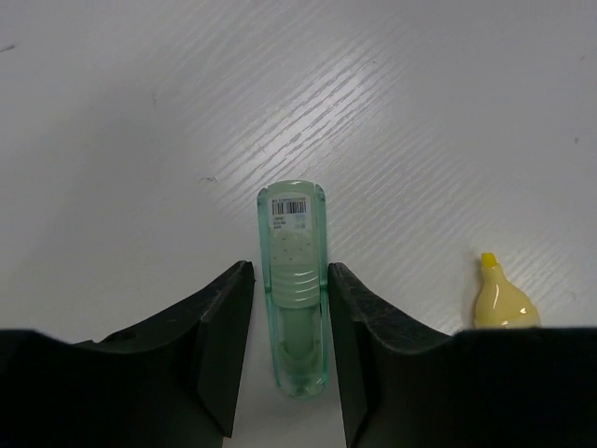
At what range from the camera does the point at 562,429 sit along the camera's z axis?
2.9 centimetres

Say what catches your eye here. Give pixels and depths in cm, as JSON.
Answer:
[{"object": "yellow stick", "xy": [505, 303], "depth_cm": 13.8}, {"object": "green stick", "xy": [293, 233], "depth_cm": 13.7}]

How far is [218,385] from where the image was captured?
0.313 feet

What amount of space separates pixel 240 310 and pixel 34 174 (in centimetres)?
10.8

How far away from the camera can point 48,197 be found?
15.1 centimetres

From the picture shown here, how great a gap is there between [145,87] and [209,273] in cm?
8.3

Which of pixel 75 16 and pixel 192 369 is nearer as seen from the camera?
pixel 192 369

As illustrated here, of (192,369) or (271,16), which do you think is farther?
(271,16)

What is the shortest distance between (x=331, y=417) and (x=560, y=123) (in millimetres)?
153

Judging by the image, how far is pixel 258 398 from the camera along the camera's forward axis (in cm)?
14.6

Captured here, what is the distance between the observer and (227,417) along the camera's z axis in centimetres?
10.7

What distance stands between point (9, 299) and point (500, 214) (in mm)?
205

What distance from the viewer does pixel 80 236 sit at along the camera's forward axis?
0.493ft

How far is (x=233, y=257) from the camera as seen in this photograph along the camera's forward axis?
0.489ft

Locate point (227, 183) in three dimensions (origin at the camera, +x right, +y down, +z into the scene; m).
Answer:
(-0.031, -0.019, 0.151)

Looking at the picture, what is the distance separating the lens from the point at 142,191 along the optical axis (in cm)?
15.1

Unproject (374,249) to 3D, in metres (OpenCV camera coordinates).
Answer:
(0.030, 0.008, 0.149)
